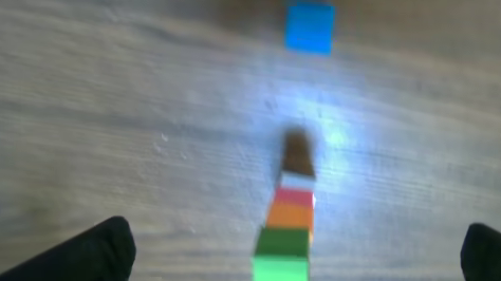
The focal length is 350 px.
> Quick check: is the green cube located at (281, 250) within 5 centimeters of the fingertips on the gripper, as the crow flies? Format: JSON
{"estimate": false}
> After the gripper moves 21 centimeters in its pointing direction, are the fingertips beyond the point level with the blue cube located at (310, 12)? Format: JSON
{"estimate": true}
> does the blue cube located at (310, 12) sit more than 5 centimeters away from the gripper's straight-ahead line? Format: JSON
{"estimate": false}
